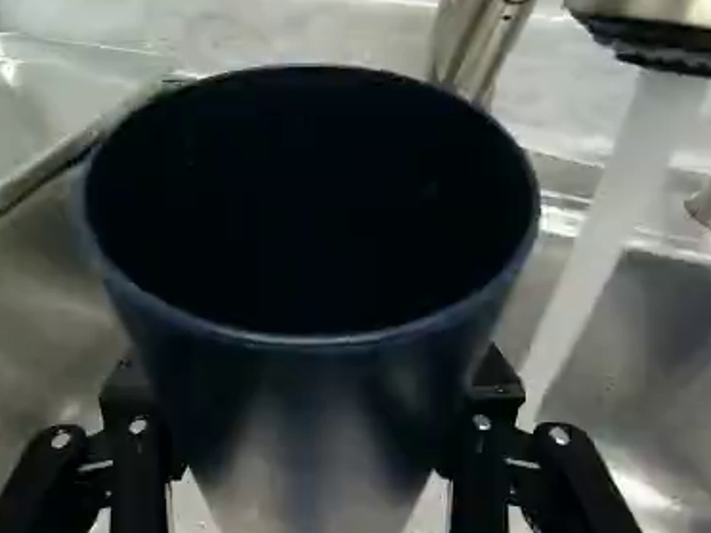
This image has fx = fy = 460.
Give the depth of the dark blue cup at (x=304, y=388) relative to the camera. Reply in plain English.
Close to 6.4 centimetres.
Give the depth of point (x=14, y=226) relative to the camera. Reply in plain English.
Close to 25.3 centimetres.
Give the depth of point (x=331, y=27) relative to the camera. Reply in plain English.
Close to 35.9 centimetres.
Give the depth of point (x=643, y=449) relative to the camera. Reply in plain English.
Close to 36.7 centimetres.
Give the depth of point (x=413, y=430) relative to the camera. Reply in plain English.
Close to 8.3 centimetres.
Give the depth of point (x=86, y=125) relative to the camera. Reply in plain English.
Close to 29.6 centimetres.
